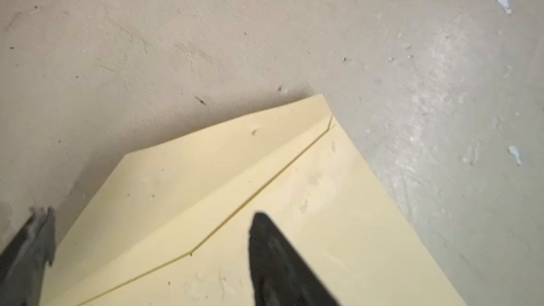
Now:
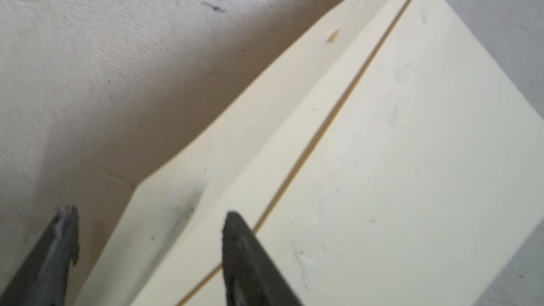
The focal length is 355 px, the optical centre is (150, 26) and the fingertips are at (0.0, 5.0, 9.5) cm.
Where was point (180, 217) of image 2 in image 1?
[147, 195]
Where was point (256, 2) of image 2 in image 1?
[226, 105]
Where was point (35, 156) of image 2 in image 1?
[89, 149]
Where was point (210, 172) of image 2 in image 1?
[165, 174]
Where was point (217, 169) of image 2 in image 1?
[170, 175]
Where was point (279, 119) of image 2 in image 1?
[222, 174]
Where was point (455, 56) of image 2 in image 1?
[357, 184]
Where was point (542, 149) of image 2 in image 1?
[432, 286]
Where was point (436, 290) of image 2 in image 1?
out of view
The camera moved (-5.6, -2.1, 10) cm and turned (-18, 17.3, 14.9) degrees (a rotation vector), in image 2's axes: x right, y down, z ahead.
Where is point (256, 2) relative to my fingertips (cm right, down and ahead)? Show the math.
Same point in image 1: (226, 105)
Lens distortion: small
Corrected for the turn = (226, 105) rotated by (18, -17.3, -14.9) degrees = (120, -16)
Disparity in x = 120 - 256 = -136 px
Pixels from centre = 120 - 150 = -30 px
Depth = (focal length · move right - pixels from centre · move ahead) / disparity = (355 · (-5.6) - (-30) · 10) / (-136) = (-1988 - (-300)) / (-136) = -1688 / (-136) = 12.4 cm
Right of the camera = (x - centre x) · depth / focal length = (256 - 150) · 12.4 / 355 = 3.7 cm
Down from the camera = (y - centre y) · depth / focal length = (2 - 26) · 12.4 / 355 = -0.8 cm
From the fingertips = (right, down, depth) - fingertips = (3.7, -0.8, 12.4) - (0.0, 5.0, 9.5) = (3.7, -5.8, 2.9) cm
Between the fingers? no
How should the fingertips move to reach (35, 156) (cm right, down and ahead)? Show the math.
Same point in image 1: (89, 149)
Lens distortion: small
Corrected for the turn = (89, 149) rotated by (18, -17.3, -14.9) degrees = (-1, 65)
Disparity in y = 65 - 156 = -91 px
Pixels from centre = 65 - 26 = 39 px
Depth = (focal length · move down - pixels from centre · move ahead) / disparity = (355 · (-2.1) - 39 · 10) / (-91) = (-745.5 - 390) / (-91) = -1135.5 / (-91) = 12.5 cm
Right of the camera ≈ -4.0 cm
Down from the camera ≈ 4.3 cm
From the fingertips = (right, down, depth) - fingertips = (-4.0, 4.3, 12.5) - (0.0, 5.0, 9.5) = (-4.0, -0.7, 3.0) cm
Between the fingers? no
